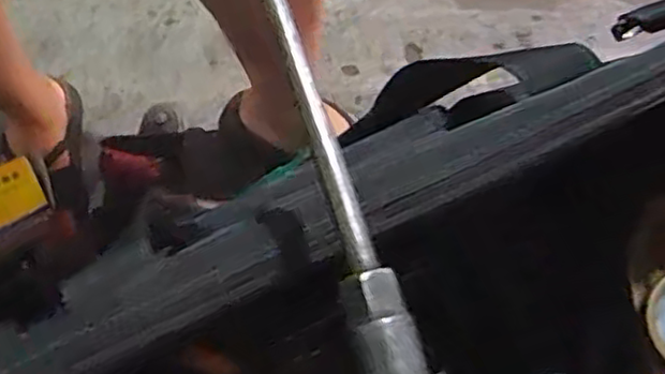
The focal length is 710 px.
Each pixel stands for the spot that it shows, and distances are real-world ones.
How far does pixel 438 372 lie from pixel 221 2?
0.354 metres

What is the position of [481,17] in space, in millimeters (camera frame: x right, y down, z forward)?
(209, -242, 1010)

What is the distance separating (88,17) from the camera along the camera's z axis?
1.003 m

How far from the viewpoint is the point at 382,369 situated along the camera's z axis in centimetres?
20.5

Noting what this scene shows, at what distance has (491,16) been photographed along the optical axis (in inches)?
39.58

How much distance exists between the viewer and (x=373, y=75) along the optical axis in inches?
40.93

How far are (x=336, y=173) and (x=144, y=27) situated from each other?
85.5cm

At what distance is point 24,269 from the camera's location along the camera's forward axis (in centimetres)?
79.7

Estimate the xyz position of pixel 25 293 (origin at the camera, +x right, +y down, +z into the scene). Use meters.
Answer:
(-0.348, 0.119, 0.793)

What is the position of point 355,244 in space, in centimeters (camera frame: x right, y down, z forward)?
(0.6, 1.7, 21.6)

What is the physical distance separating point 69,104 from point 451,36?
0.536 metres

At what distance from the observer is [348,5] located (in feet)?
3.383

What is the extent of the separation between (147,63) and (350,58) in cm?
29.5

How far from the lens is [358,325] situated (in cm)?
20.8

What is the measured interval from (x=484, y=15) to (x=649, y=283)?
68.4 cm

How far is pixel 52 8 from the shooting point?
99.9 cm

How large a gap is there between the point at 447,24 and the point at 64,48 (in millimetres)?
552

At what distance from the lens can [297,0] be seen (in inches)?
24.08
